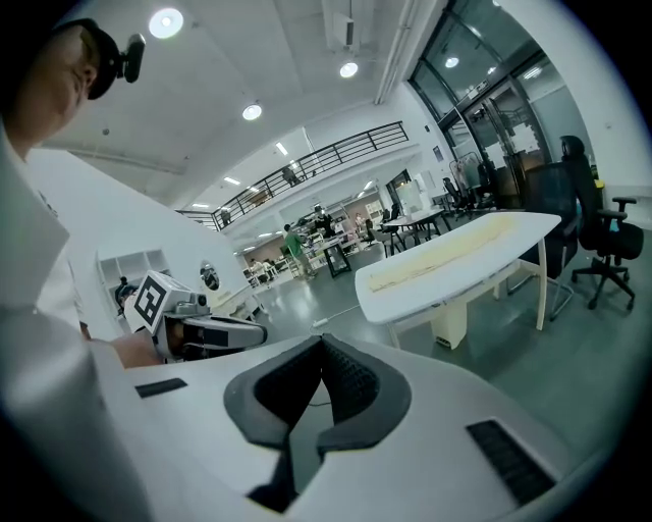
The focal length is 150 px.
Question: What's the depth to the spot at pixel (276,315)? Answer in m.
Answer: ~2.90 m

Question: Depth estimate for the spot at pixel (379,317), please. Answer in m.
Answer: ~0.48 m

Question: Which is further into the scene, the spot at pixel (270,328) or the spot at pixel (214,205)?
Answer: the spot at pixel (214,205)

